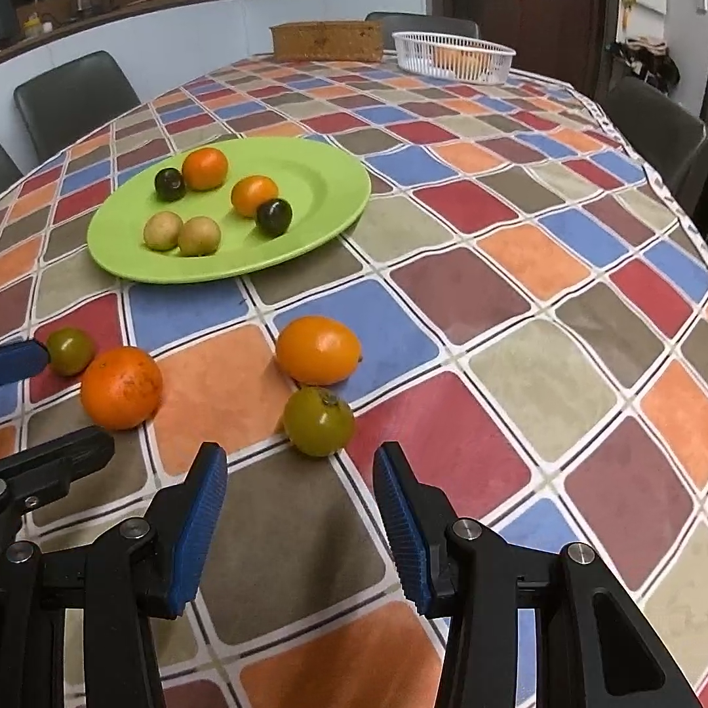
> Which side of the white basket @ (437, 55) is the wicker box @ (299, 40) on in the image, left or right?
left
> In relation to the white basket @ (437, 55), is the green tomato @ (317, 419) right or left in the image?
left
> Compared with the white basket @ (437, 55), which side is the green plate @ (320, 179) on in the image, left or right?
left
